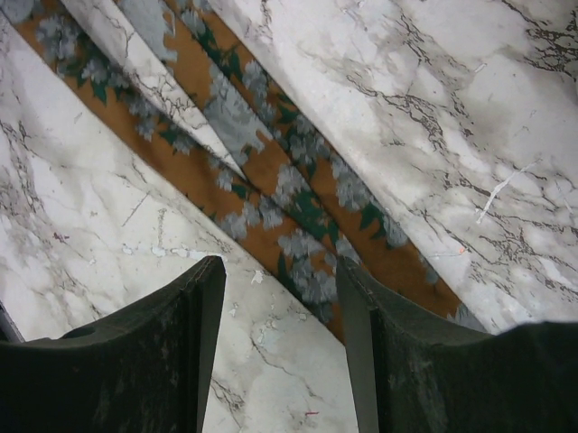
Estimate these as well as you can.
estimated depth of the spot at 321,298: 20.3 centimeters
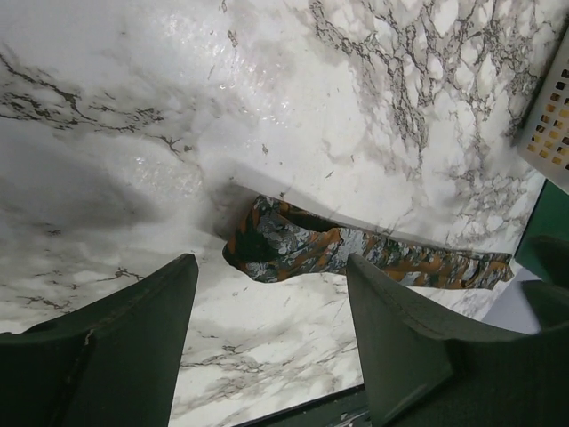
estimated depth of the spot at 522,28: 26.5 centimeters
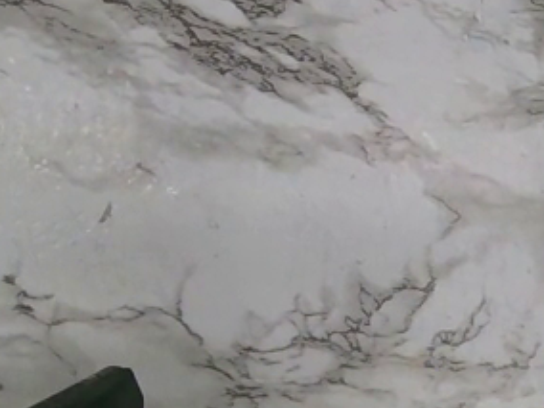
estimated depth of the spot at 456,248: 28.5 centimeters
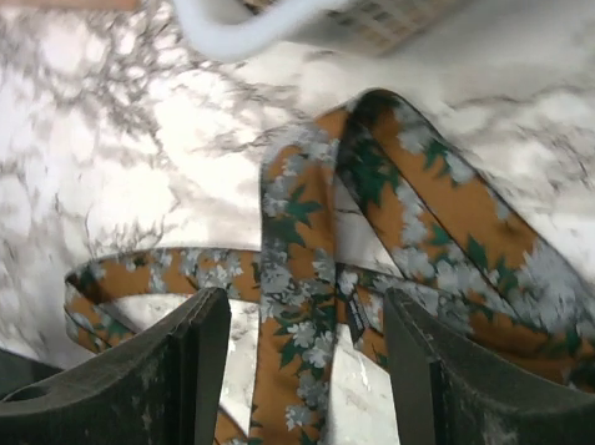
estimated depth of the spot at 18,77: 50.8 centimeters
